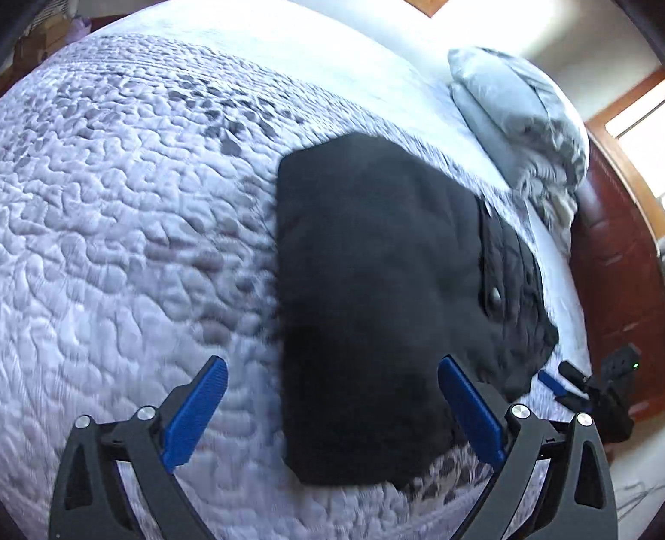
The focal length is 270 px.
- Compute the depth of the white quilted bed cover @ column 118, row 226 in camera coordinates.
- The white quilted bed cover @ column 118, row 226 sits about 5.4 in away.
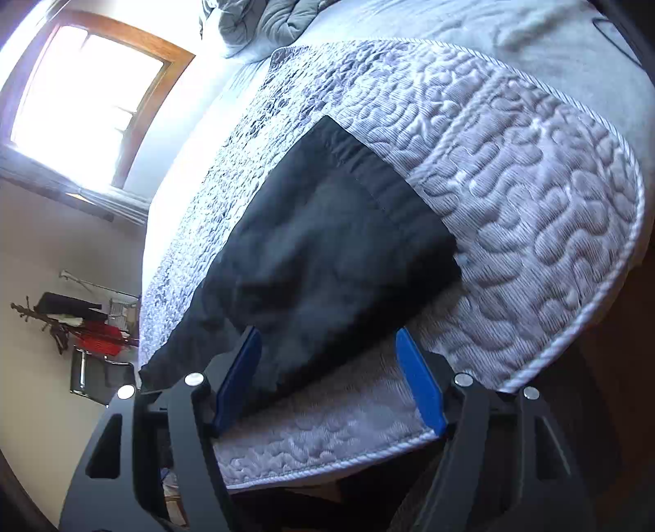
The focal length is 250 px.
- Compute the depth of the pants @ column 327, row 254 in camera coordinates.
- The pants @ column 327, row 254 sits about 7.2 in away.
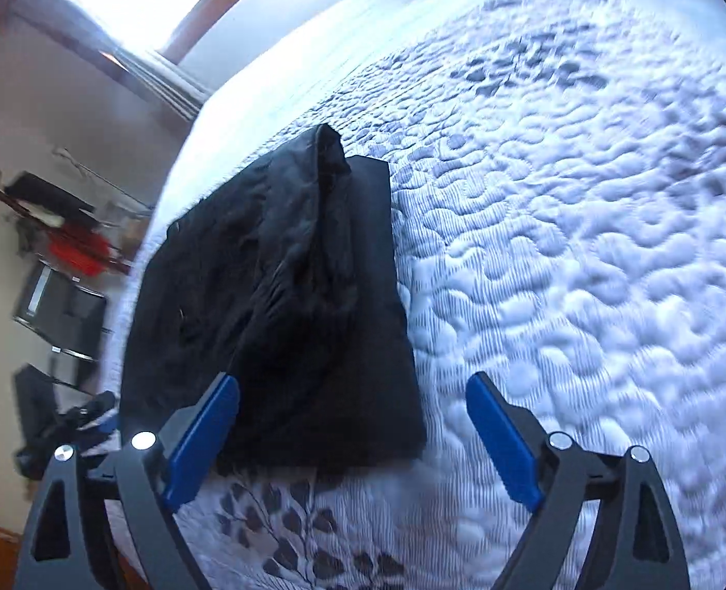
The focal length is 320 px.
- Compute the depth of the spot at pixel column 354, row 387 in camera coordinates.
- The spot at pixel column 354, row 387 sits about 6.2 in away.
